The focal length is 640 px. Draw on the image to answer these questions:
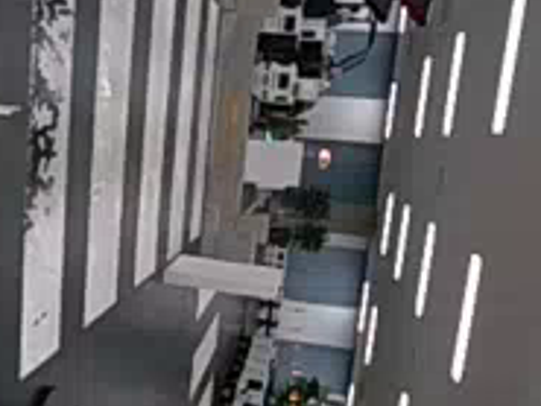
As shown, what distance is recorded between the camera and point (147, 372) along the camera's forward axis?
4723mm

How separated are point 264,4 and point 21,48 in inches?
189.98

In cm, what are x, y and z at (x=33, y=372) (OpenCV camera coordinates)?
(-101.1, 72.7, 255.1)

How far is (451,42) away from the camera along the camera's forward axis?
9.26m

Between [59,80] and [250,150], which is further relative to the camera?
[250,150]

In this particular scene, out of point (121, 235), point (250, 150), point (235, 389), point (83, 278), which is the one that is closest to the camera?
point (83, 278)

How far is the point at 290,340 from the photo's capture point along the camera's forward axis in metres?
13.82

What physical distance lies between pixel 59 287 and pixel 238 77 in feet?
16.25

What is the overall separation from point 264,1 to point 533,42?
252.0cm

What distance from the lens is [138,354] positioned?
438.3 centimetres

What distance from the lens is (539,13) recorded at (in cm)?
575.1

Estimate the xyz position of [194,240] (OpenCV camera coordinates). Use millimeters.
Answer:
(-759, 374, 6196)

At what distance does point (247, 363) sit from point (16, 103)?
1004.4 centimetres

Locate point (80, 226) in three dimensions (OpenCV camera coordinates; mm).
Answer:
(-919, 110, 2968)

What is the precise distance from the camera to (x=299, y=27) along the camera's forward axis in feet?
30.64

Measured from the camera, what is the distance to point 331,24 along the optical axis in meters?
10.49

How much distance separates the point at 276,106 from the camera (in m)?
10.31

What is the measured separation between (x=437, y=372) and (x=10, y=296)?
20.007ft

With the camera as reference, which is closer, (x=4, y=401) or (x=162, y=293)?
(x=4, y=401)

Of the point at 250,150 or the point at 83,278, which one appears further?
the point at 250,150

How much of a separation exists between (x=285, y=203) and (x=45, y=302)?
36.902 ft

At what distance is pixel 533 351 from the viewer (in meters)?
4.71

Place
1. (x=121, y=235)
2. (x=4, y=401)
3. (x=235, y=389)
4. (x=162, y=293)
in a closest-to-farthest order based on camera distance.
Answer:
(x=4, y=401) < (x=121, y=235) < (x=162, y=293) < (x=235, y=389)
